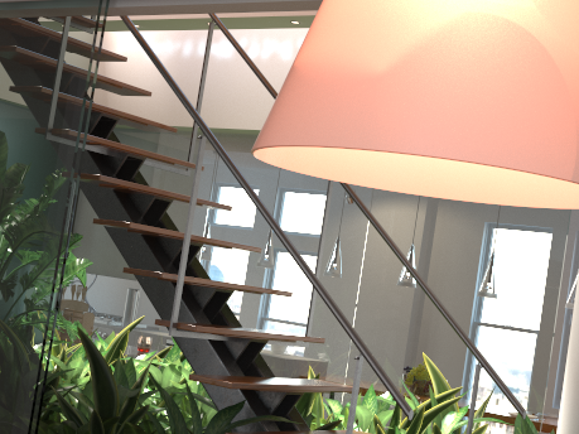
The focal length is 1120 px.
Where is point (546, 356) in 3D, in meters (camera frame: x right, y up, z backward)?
(1.28, -0.69, -5.46)

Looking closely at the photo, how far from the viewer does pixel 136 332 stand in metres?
7.18

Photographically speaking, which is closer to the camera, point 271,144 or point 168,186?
point 271,144

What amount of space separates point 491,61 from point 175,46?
634 cm

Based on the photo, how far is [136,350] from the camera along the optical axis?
23.5 feet

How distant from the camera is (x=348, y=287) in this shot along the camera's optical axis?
624 cm

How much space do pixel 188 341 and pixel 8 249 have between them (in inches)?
28.9

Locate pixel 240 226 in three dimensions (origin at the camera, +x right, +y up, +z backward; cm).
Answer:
(-29, -6, -679)

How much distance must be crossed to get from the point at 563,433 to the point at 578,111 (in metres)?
3.65

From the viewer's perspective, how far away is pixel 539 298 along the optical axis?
18.1ft

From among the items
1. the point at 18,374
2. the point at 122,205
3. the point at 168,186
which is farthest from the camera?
the point at 168,186

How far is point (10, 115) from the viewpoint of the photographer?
4.28 meters

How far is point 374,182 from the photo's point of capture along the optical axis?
1.25m

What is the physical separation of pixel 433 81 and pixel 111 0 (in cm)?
337

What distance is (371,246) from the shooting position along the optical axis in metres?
6.19

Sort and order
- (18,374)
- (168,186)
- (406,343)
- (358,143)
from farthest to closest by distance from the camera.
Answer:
1. (168,186)
2. (406,343)
3. (18,374)
4. (358,143)

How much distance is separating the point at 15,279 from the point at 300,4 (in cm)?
145

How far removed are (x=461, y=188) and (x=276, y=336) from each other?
10.1 feet

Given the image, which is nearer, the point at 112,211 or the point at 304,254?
the point at 112,211

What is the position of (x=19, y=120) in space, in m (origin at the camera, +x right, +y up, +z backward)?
(-0.99, 0.36, -4.25)

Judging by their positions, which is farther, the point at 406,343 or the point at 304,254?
the point at 304,254

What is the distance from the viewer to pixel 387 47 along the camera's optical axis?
0.95 m

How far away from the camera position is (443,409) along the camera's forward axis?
4945mm
